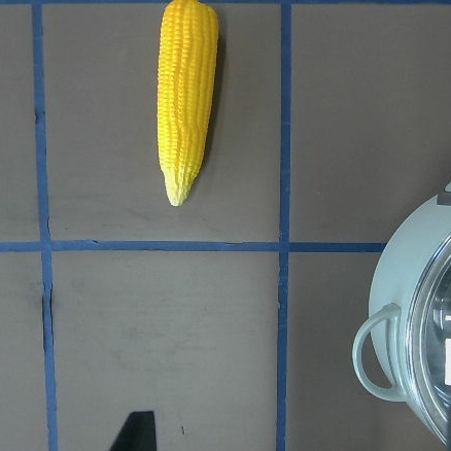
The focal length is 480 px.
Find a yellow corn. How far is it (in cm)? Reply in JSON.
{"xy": [189, 23], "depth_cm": 41.5}
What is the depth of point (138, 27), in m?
0.459
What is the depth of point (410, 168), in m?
0.468
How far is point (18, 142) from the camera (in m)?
0.469
